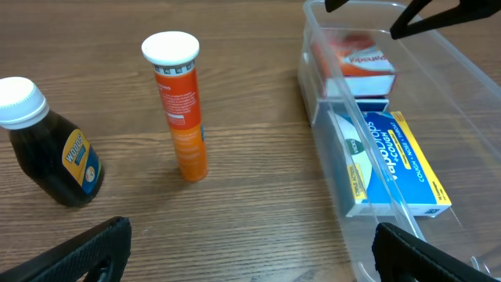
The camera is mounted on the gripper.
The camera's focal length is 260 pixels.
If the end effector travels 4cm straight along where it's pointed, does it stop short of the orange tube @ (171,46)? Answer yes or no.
Yes.
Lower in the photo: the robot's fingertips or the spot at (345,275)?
The spot at (345,275).
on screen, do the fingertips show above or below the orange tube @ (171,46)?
Below.
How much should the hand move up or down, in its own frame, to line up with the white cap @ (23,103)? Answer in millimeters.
Up by 25mm.
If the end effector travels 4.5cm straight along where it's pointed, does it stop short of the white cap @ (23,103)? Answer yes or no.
Yes.
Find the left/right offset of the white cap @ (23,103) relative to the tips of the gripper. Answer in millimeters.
Left by 140mm.
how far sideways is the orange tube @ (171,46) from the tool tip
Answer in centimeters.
Left by 5cm.
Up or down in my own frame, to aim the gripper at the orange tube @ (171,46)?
Up.
